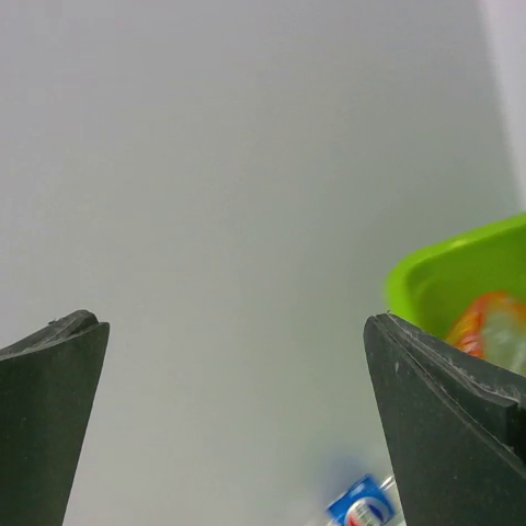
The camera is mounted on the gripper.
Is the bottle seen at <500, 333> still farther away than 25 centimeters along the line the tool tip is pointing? No.
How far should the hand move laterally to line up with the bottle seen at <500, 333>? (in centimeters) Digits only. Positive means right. 20.4
